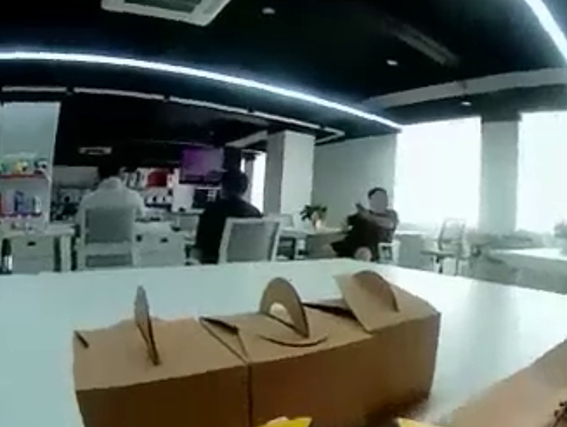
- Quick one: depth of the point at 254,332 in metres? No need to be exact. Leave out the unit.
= 0.2
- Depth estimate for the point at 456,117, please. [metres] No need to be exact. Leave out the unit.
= 4.5
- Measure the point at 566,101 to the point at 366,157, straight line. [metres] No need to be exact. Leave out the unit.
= 3.1
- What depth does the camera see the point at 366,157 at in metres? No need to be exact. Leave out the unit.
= 5.5
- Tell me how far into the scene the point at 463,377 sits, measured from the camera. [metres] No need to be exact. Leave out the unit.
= 0.3
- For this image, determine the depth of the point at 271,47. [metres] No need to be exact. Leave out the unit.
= 3.5
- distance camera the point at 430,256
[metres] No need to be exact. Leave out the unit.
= 4.1
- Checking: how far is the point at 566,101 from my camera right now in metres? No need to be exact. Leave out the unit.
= 3.3
